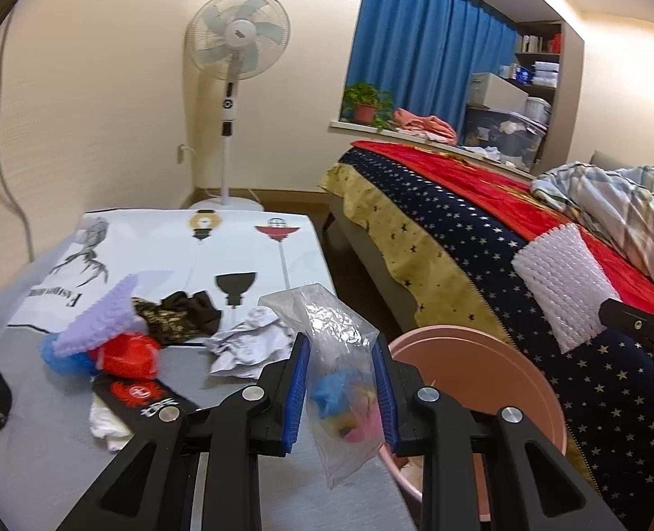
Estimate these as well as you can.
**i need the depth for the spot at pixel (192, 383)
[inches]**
8.5

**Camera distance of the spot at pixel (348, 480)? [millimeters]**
160

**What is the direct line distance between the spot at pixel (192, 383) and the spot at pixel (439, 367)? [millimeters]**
302

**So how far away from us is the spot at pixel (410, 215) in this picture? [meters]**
0.579

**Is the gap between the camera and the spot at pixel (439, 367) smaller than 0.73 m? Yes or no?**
yes

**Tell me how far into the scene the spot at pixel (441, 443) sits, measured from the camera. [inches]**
2.2

